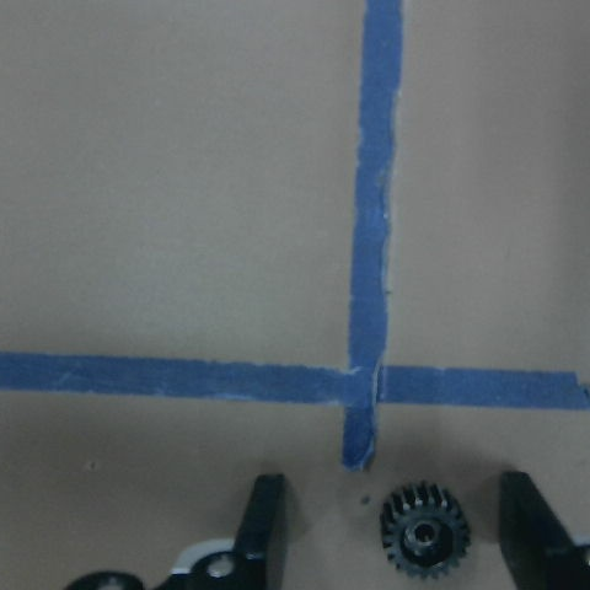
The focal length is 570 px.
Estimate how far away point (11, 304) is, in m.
0.160
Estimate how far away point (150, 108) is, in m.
0.157
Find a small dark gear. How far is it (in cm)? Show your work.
Position in the image: (422, 519)
Opposite edges: (383, 546), (462, 515)
Span in the image = √((462 - 383)² + (546 - 515)²) = 85 px
True span ≈ 2.4 cm
Depth = focal length × true span / span in the image = 570 × 2.4 / 85 = 16.1 cm
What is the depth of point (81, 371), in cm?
16.2
